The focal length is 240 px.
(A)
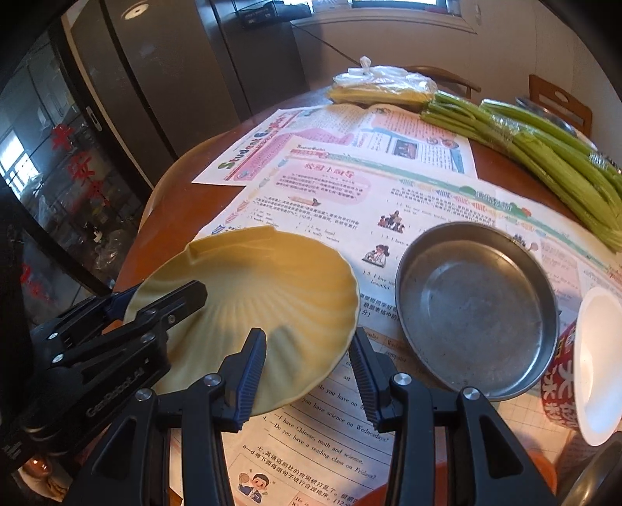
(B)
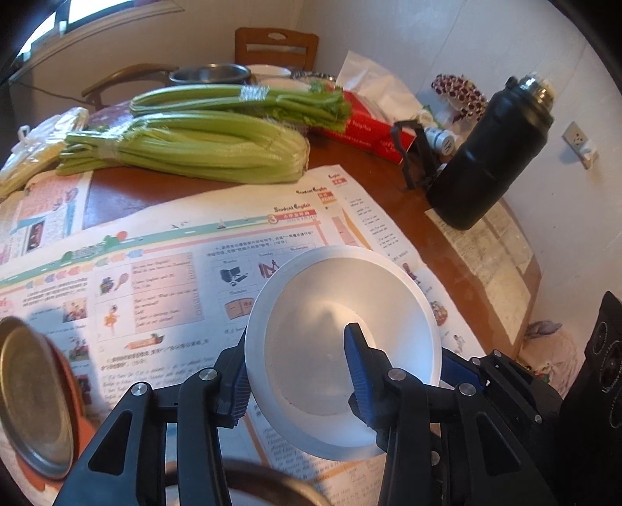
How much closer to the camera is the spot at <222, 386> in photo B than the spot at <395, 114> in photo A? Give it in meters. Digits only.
0.240
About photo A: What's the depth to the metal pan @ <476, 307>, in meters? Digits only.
0.140
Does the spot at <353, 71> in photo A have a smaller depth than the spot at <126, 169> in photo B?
no
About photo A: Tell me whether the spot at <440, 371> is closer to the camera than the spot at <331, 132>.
yes
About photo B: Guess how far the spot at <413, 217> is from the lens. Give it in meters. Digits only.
0.314
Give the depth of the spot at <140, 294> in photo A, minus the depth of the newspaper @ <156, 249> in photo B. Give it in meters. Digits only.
-0.057
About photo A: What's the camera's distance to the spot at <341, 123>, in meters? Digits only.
0.316
